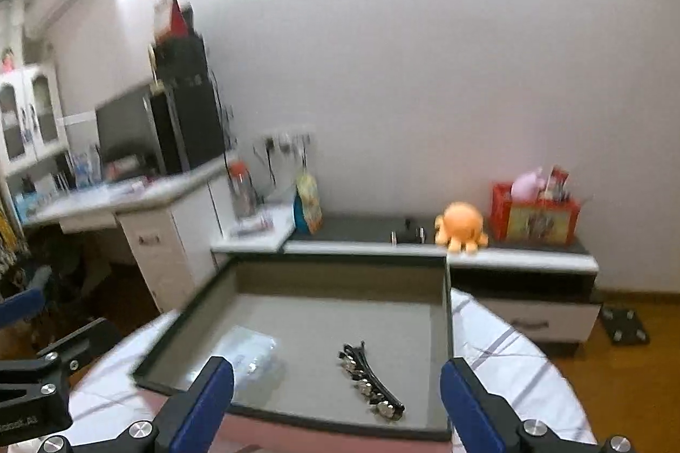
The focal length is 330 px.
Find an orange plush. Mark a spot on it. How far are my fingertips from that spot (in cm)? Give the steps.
Where the fingertips would meet: pixel (337, 368), depth ~ 12.9 cm
Orange plush: pixel (461, 225), depth ~ 104.2 cm
Forward = object depth - fingertip depth = 104.2 - 12.9 = 91.3 cm
Right of the fingertips ~ 41.7 cm
Down from the fingertips ~ -20.5 cm
Distance = sqrt(forward**2 + right**2 + down**2) = sqrt(91.3**2 + 41.7**2 + (-20.5)**2) = 102.4 cm
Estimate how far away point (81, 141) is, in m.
1.604
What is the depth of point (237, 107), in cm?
129.1
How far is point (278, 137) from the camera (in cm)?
132.1
